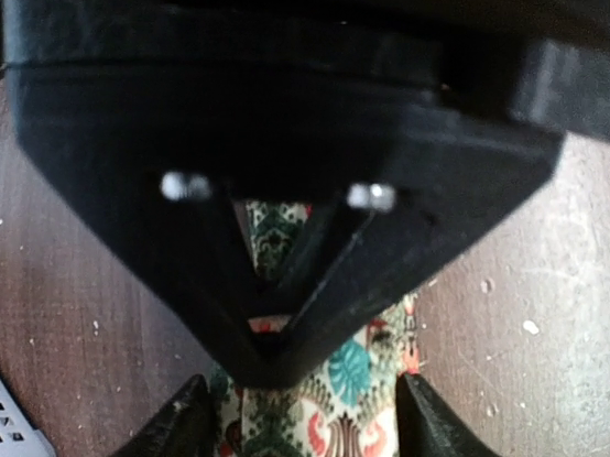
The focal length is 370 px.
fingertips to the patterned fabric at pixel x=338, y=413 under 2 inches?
yep
